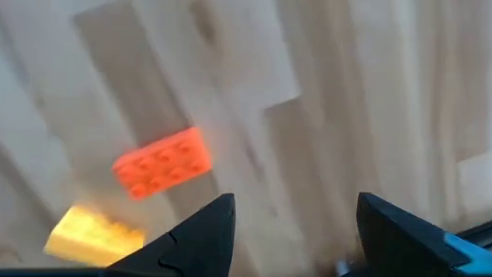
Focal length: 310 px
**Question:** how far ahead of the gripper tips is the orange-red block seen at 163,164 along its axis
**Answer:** 11.0 cm

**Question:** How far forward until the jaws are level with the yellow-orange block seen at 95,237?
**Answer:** 10.6 cm

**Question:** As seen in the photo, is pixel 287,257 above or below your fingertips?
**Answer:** Below

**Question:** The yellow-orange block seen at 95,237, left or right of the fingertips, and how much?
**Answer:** 14.8 cm left

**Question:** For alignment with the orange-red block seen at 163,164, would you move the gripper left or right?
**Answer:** Left

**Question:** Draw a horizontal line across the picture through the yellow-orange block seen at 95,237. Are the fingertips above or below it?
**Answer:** Above

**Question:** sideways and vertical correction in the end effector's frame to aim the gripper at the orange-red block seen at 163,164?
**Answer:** 8.8 cm left; 3.0 cm down

